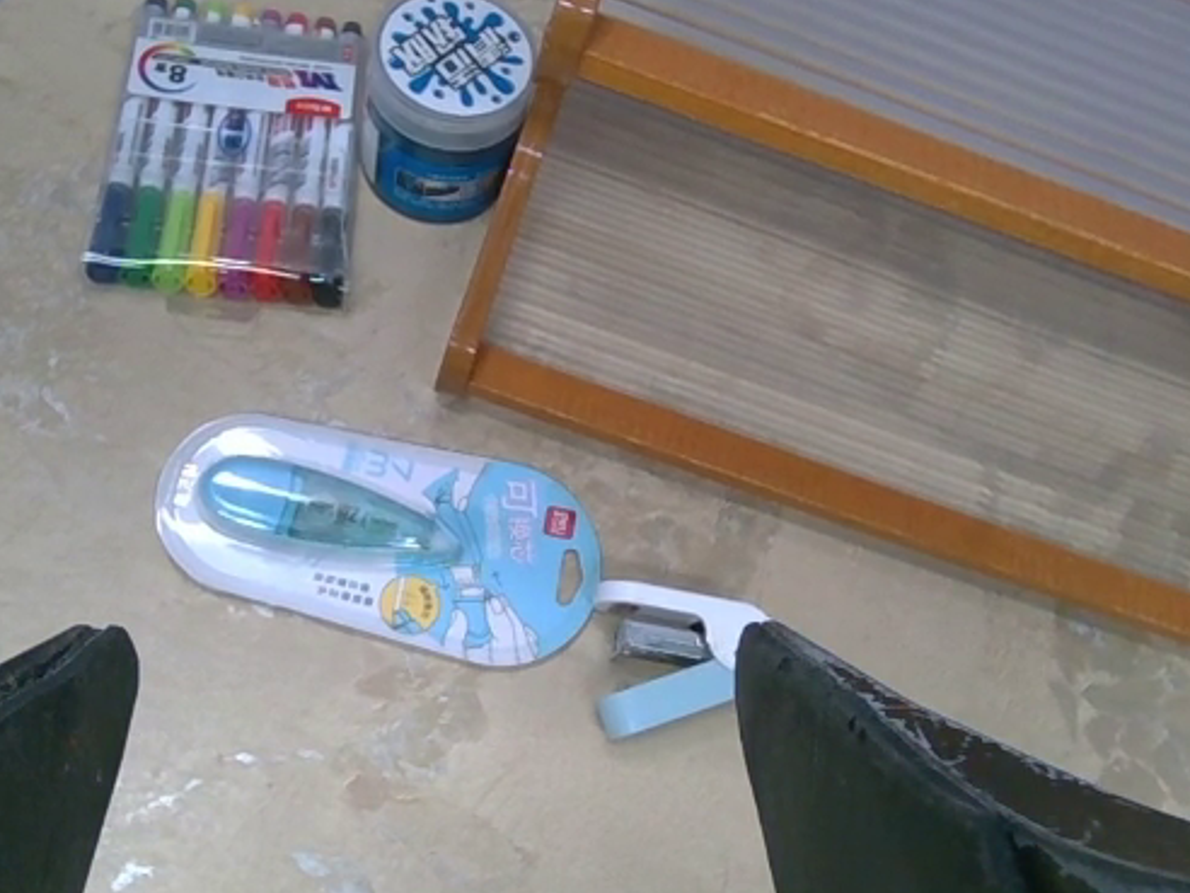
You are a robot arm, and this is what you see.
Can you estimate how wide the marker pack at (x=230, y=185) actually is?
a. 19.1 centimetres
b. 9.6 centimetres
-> b.
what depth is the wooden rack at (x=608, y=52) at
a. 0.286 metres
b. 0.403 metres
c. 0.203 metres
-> a.
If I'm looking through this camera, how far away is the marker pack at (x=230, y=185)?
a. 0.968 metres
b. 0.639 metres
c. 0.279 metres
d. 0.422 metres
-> d.
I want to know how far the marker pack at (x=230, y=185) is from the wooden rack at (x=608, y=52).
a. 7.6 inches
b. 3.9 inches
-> a.
